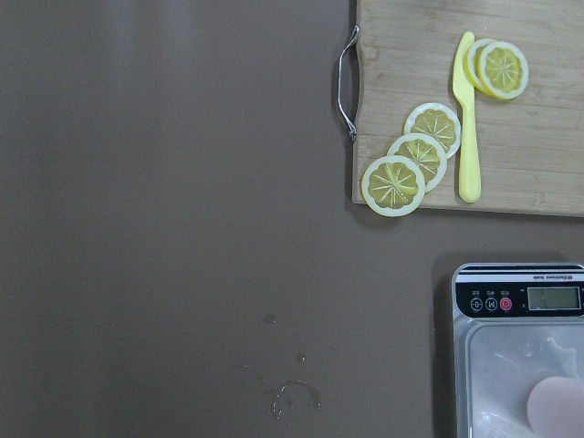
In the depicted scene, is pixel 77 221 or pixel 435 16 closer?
pixel 77 221

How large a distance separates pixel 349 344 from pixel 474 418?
12.2 cm

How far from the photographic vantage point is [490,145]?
417 millimetres

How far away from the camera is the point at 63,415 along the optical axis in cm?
36.7

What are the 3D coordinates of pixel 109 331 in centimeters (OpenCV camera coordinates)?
(-16.3, 9.8, 37.8)

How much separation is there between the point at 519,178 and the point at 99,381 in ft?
1.431

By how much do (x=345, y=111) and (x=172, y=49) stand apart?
0.177m

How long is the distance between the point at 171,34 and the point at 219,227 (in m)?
0.194

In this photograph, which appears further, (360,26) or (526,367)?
(360,26)

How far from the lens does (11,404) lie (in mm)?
364

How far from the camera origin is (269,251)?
0.401 metres

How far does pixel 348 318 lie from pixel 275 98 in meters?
0.224

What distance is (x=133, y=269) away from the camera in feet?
1.266

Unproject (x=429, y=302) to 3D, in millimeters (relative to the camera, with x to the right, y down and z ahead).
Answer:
(133, 78, 411)

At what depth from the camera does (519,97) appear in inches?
16.75

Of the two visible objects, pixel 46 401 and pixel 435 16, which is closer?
pixel 46 401

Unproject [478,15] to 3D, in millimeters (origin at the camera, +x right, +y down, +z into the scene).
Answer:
(188, -209, 428)

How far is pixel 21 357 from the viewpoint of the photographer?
368 mm

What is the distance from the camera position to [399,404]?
0.400m

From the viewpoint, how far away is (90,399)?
37.1cm

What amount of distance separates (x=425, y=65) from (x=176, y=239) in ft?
0.963
